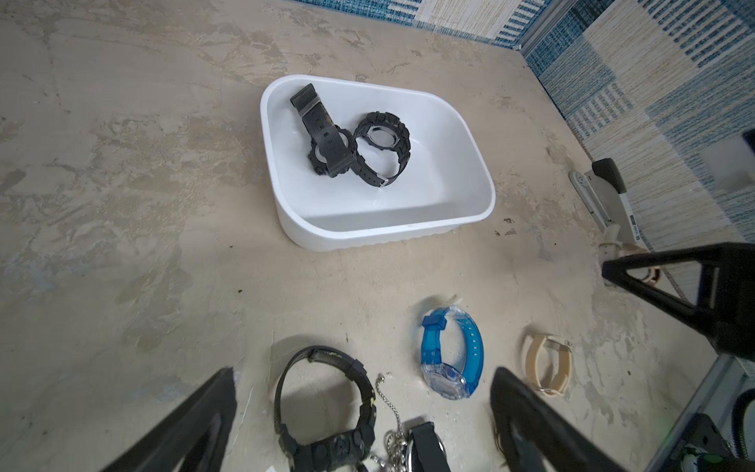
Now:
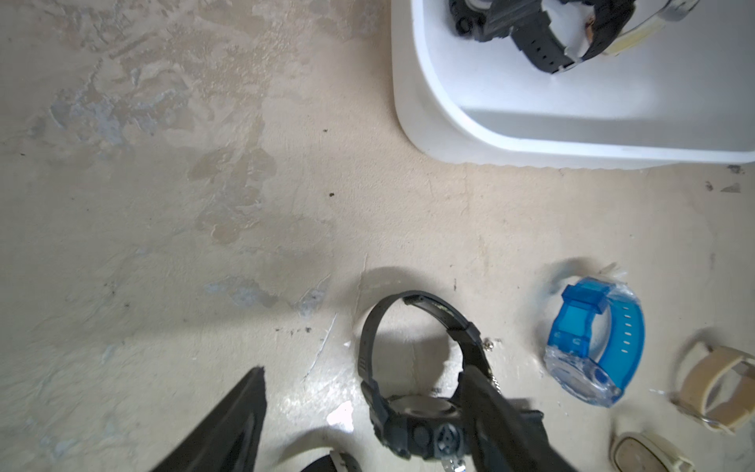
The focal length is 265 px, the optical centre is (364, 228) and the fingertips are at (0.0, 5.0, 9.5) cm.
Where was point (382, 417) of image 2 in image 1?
[292, 453]
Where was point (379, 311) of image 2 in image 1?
[287, 372]
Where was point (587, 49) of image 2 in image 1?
[397, 171]
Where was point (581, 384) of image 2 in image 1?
[447, 385]
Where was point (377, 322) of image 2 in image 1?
[285, 380]
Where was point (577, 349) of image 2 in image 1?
[435, 359]
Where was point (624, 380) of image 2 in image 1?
[476, 374]
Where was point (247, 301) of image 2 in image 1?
[170, 396]
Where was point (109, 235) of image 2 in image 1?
[32, 369]
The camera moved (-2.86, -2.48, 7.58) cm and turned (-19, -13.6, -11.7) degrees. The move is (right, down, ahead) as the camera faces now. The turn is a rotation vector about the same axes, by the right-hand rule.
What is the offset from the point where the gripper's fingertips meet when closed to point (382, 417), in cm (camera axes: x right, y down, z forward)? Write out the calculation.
Same point in image 1: (292, 453)
Lens distortion: small
Without the rotation = (292, 453) rotated by (19, 13.6, 11.7) degrees = (337, 317)
Disparity in y = 317 − 417 = -100 px
Pixels from centre = 317 − 228 = 89 px
Depth = (focal length × move down − pixels from centre × move ahead) / disparity = (265 × (-2.48) − 89 × 7.58) / (-100) = (-657.2 − 674.62) / (-100) = -1331.82 / (-100) = 13.3 cm
Right of the camera ≈ 0.9 cm
Down from the camera ≈ 8.9 cm
From the fingertips = (right, down, depth) − fingertips = (0.9, 8.9, 13.3) − (0.0, 5.0, 9.5) = (0.9, 3.9, 3.8) cm
Is that point where the fingertips would close? no
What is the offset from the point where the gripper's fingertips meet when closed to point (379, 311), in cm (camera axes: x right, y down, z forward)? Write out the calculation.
Same point in image 1: (287, 372)
Lens distortion: small, but non-square pixels can throw off triangulation
Depth by eye ≈ 15.8 cm
Right of the camera ≈ 0.9 cm
Down from the camera ≈ 4.6 cm
From the fingertips = (right, down, depth) − fingertips = (0.9, 4.6, 15.8) − (0.0, 5.0, 9.5) = (0.9, -0.4, 6.3) cm
Is that point where the fingertips would close? no
